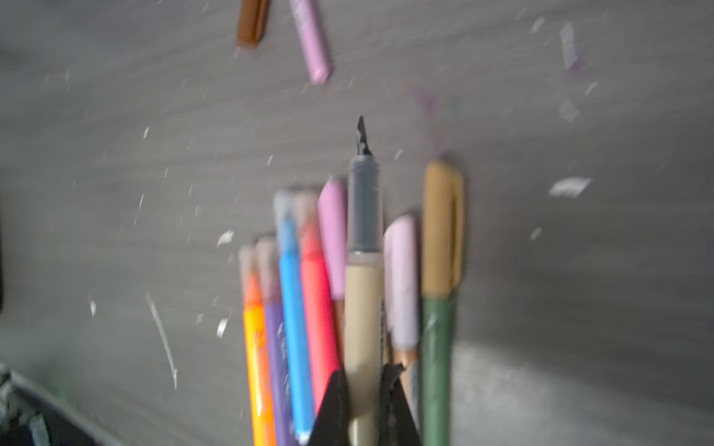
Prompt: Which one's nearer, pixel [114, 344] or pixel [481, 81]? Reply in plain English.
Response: Pixel [481, 81], I think.

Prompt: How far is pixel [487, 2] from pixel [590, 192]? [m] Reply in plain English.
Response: About 0.094 m, straight-line.

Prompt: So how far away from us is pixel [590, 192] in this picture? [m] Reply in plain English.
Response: 0.123 m, roughly.

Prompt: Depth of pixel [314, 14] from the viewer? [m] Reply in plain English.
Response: 0.185 m or so.

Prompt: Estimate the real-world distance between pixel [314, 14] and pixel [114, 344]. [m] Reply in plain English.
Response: Somewhere around 0.326 m.

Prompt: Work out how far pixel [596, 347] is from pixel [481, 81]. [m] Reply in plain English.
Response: It's about 0.118 m.

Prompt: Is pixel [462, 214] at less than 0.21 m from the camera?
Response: Yes

